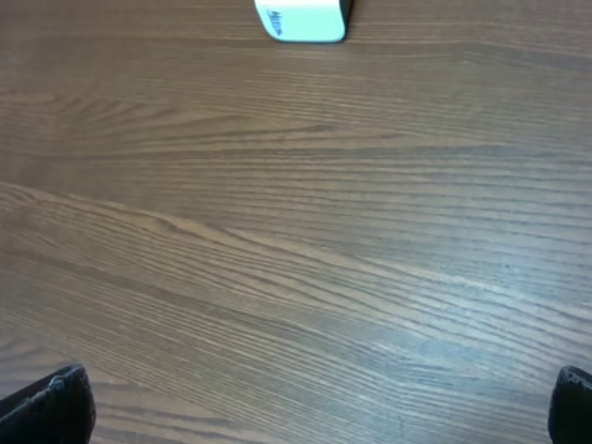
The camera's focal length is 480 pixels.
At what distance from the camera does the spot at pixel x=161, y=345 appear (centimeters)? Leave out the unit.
45.5
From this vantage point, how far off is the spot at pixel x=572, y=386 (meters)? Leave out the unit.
0.085
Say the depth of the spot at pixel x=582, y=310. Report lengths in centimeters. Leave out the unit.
34.4
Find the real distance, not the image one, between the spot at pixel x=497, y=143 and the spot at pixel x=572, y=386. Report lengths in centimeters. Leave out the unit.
35.3
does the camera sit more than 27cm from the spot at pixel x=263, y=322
yes
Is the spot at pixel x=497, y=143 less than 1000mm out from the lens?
yes
